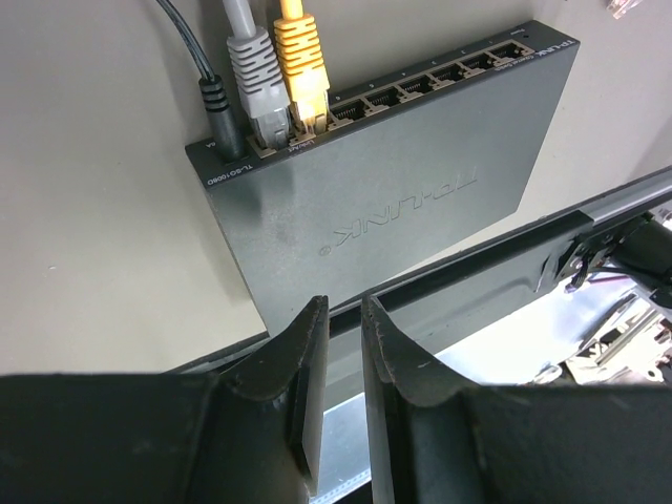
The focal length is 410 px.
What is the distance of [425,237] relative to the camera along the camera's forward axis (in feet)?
0.68

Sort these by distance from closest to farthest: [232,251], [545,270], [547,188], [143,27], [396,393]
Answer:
[396,393], [143,27], [232,251], [547,188], [545,270]

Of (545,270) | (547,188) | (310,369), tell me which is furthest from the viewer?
(545,270)

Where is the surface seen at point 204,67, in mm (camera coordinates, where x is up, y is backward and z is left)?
(48, -106, 36)

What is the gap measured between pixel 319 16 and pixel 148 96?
0.194 ft

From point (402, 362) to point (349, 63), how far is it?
111 mm

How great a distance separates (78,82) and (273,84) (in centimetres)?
5.3

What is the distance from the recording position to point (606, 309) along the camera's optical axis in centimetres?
74.5

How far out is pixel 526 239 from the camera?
36.3 centimetres

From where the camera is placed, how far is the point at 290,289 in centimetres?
18.0

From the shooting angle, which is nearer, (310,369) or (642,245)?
(310,369)

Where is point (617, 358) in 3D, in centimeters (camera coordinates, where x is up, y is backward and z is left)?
(-34.9, -133.8, -91.3)

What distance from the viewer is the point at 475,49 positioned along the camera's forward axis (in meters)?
0.16

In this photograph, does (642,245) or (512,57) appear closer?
(512,57)

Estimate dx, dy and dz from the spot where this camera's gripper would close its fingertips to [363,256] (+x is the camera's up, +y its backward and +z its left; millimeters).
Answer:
(17, -43, -10)

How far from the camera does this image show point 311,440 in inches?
3.33

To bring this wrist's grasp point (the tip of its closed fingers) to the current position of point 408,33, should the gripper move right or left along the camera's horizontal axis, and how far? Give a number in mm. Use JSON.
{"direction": "right", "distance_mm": 24}

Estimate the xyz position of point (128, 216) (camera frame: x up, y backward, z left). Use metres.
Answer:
(0.013, -0.146, 0.076)

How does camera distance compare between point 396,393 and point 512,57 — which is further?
point 512,57

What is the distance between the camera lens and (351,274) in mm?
196

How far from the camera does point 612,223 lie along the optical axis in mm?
414

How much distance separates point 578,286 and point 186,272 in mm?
409

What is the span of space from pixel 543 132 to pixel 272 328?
0.16 m

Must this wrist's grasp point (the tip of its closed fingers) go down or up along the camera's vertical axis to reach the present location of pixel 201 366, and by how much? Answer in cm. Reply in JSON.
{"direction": "down", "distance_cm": 4.6}

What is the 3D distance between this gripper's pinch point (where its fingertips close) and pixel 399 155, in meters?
0.06

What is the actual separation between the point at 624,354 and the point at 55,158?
1.60 meters

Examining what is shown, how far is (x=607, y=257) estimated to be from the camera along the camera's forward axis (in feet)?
1.47
